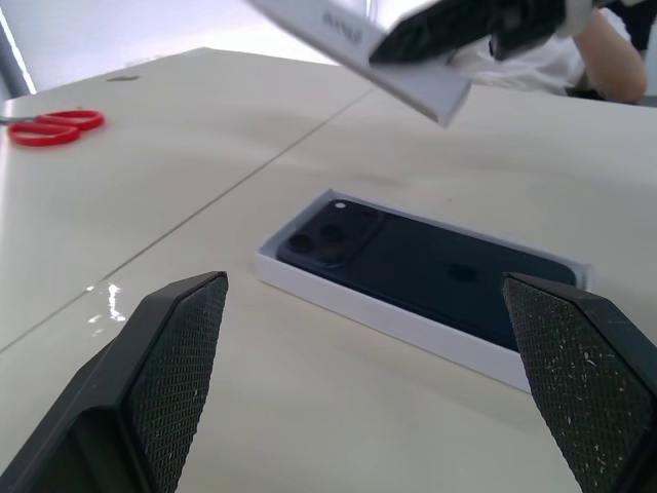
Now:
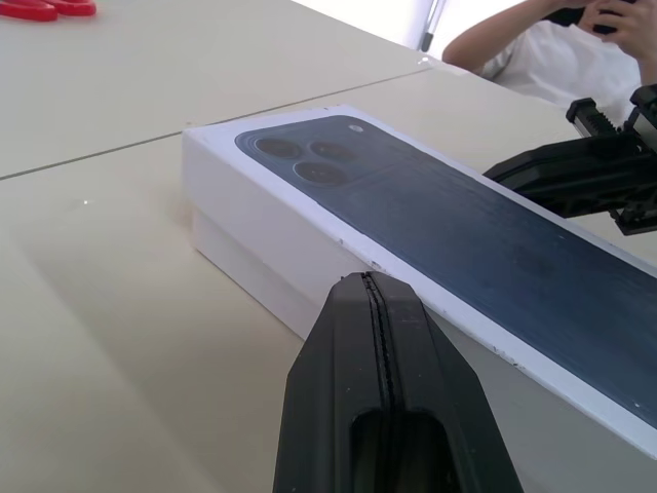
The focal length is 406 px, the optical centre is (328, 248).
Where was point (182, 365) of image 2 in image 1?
[250, 345]
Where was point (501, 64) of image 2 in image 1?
[449, 54]
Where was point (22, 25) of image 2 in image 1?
[61, 150]
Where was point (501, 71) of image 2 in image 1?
[452, 56]
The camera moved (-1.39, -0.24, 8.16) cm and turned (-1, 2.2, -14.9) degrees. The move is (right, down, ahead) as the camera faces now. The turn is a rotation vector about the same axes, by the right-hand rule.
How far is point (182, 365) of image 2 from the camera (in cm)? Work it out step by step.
Match in image 1: (250, 345)
Lens distortion: small
With the camera's turn undone = (250, 345) rotated by (1, -2.2, 14.9) degrees = (213, 313)
Parallax in y = 313 − 365 = -52 px
Pixels from centre = 313 − 248 = 65 px
Depth = (focal length × move down − pixels from centre × move ahead) / parallax = (406 × (-0.24) − 65 × 8.16) / (-52) = (-97.44 − 530.4) / (-52) = -627.84 / (-52) = 12.1 cm
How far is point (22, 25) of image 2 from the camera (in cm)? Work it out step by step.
Match in image 1: (61, 150)
Lens distortion: too large to triangulate
Depth ≈ 29.7 cm
